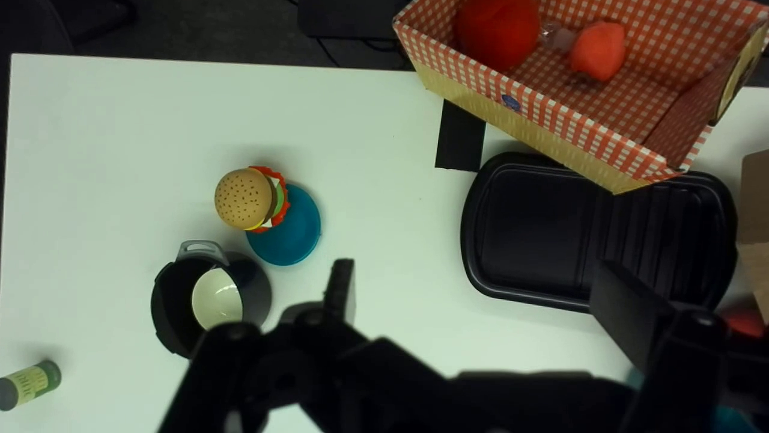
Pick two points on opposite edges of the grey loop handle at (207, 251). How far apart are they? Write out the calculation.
Actual span ≈ 5.1 cm
Endpoints: (179, 248), (224, 254)
Apparent span = sqrt((224 - 179)^2 + (254 - 248)^2) = 45 px
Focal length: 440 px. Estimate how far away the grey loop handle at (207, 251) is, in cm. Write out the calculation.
Distance = focal length * actual span / apparent span = 440 * 5.1 / 45 = 49.9 cm
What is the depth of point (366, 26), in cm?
56.4
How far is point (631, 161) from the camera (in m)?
0.333
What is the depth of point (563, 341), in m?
0.483
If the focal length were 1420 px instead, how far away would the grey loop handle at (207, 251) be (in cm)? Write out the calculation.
Distance = focal length * actual span / apparent span = 1420 * 5.1 / 45 = 160.9 cm
